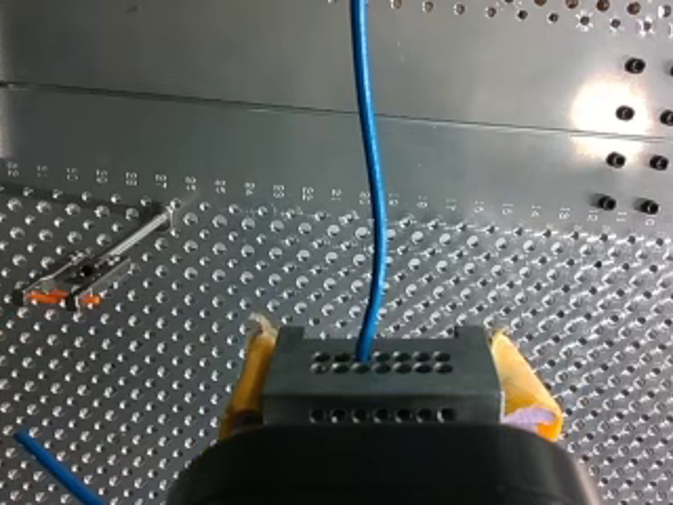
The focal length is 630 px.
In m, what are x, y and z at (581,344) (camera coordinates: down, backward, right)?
(0.069, -0.465, 0.184)

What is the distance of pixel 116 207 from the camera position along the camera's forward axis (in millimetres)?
449

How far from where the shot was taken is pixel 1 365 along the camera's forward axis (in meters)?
0.488

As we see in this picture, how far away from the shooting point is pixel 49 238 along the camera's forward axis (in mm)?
457

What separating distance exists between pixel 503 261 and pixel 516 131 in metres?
0.092

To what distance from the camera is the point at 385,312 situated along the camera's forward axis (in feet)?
1.522

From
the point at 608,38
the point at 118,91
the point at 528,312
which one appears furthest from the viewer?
the point at 528,312

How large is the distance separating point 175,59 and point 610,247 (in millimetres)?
322

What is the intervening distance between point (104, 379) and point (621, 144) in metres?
0.410

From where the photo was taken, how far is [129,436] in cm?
50.1

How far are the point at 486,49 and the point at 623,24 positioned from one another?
87mm

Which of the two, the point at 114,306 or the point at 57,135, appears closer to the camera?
the point at 57,135

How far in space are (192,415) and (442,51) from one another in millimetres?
324

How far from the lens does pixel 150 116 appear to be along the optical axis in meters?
0.430

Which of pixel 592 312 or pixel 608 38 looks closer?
pixel 608 38

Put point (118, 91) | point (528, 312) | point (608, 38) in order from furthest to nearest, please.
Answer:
1. point (528, 312)
2. point (118, 91)
3. point (608, 38)

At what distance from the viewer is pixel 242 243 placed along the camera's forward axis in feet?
1.484

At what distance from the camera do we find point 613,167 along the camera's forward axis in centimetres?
42.5

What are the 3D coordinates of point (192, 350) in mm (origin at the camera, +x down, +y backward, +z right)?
(74, -481, -108)

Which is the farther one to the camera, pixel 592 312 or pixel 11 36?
pixel 592 312

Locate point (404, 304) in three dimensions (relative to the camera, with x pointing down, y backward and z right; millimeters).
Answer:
(38, -461, 50)

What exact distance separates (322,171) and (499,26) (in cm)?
14.7

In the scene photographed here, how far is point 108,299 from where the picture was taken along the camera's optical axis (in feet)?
1.537
